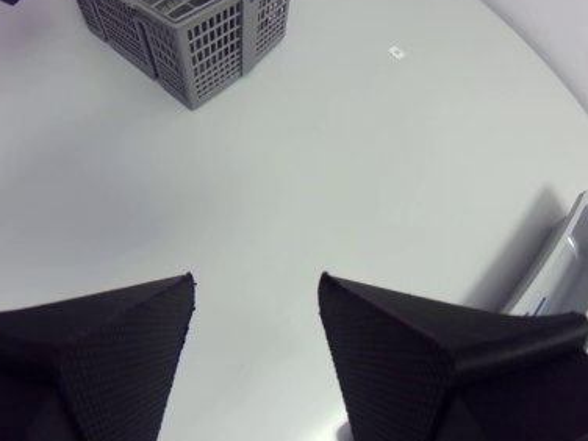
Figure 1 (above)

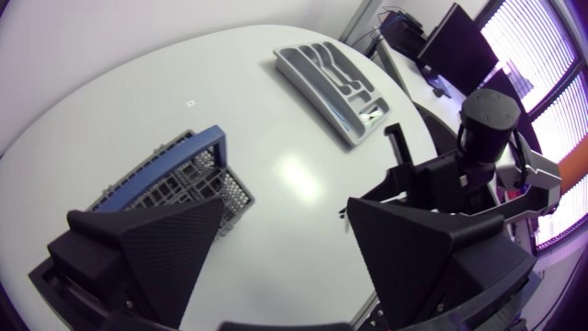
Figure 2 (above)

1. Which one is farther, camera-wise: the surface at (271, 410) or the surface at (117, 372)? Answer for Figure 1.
the surface at (271, 410)
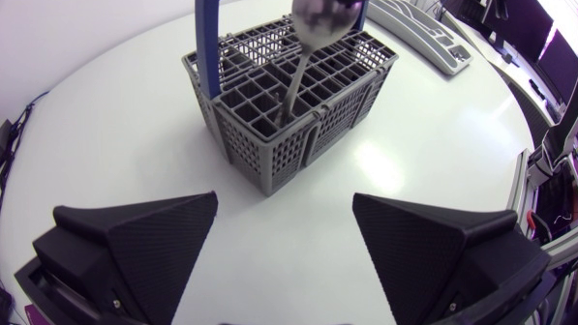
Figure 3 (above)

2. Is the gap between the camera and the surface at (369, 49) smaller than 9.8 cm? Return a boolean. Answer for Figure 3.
false
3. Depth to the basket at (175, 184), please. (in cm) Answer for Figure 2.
24.7 cm
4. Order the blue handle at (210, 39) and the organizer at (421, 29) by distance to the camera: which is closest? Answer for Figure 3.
the blue handle
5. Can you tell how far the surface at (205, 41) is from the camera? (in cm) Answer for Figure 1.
25.6 cm
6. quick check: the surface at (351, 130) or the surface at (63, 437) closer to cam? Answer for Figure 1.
the surface at (63, 437)
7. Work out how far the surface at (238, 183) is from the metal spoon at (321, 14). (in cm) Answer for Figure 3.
22.0 cm
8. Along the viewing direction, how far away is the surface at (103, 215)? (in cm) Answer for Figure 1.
28.6 cm
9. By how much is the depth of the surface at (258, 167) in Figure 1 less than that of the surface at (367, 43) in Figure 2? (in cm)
102.8 cm
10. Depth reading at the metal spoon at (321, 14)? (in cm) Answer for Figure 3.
7.0 cm
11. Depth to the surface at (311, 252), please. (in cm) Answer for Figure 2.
37.4 cm
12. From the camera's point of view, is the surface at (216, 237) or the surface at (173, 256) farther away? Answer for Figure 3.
the surface at (216, 237)
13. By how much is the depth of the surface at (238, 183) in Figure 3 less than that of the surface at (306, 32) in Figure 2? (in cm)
53.6 cm
